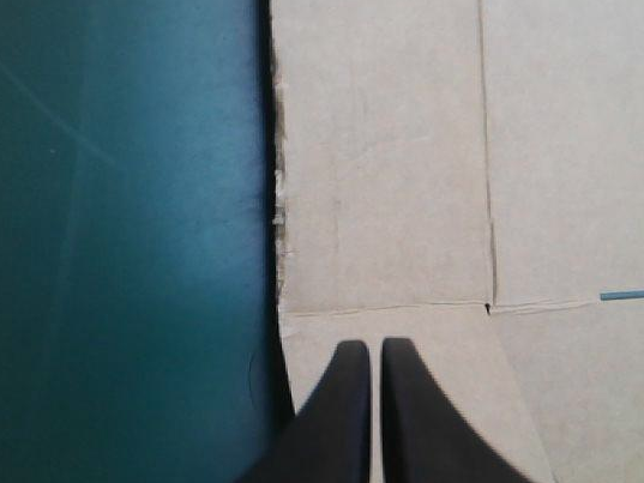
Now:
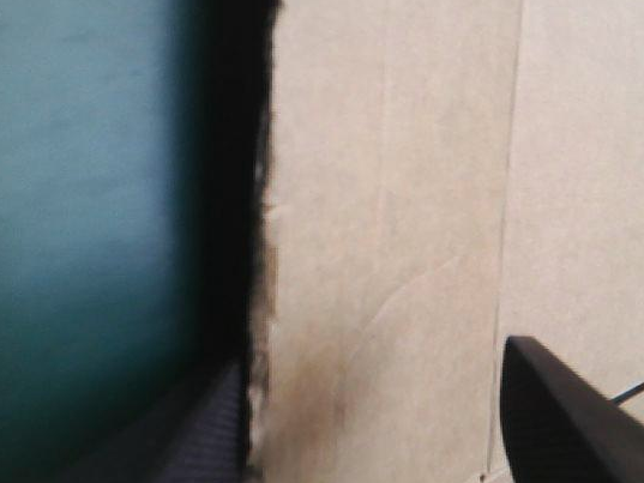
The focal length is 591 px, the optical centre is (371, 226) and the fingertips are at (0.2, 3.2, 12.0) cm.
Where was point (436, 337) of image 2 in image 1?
[416, 183]
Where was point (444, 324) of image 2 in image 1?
[423, 178]
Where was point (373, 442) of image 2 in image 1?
[367, 232]
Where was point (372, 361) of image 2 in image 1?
[360, 182]
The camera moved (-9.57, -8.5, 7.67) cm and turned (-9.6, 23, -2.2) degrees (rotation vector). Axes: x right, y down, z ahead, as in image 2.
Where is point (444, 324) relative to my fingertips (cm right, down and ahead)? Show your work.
In image 1: (423, 178)
Lens distortion: small
Without the rotation = (423, 178) rotated by (9.6, -23, 2.2) degrees = (181, 67)
Shift in x = 181 - 444 = -263 px
Pixels from centre = 181 - 371 = -190 px
Depth = (focal length * move right - pixels from centre * move ahead) / shift = (591 * (-9.57) - (-190) * 7.67) / (-263) = (-5655.87 - (-1457.3)) / (-263) = -4198.57 / (-263) = 16.0 cm
Right of the camera = (x - centre x) * depth / focal length = (444 - 371) * 16.0 / 591 = 2.0 cm
Down from the camera = (y - centre y) * depth / focal length = (324 - 226) * 16.0 / 591 = 2.7 cm
Offset = (right, down, depth) - fingertips = (2.0, 2.7, 16.0) - (0.2, 3.2, 12.0) = (1.8, -0.5, 4.0) cm
Between the fingers? no
